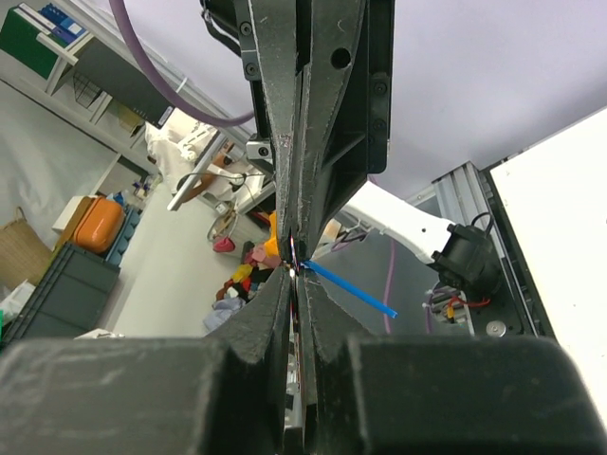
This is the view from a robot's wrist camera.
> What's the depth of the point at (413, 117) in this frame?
72.9 cm
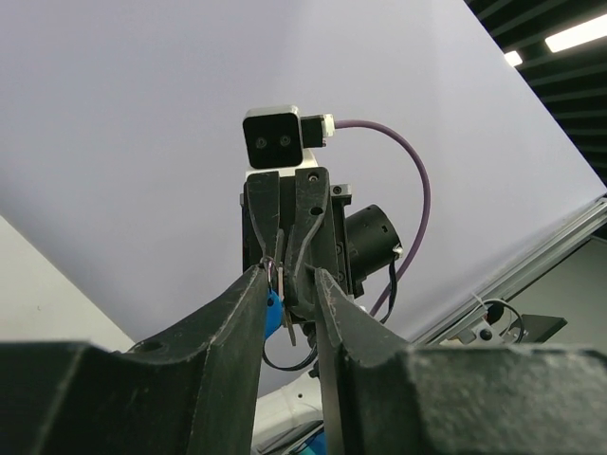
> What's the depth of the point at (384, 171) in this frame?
73.3 cm
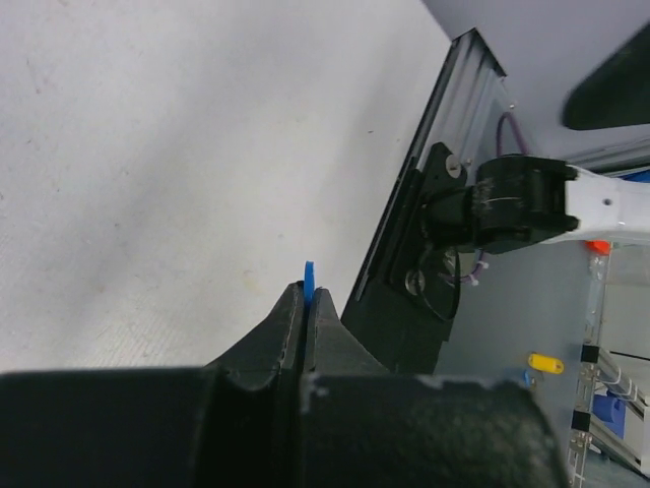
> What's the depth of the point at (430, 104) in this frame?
49.6 cm
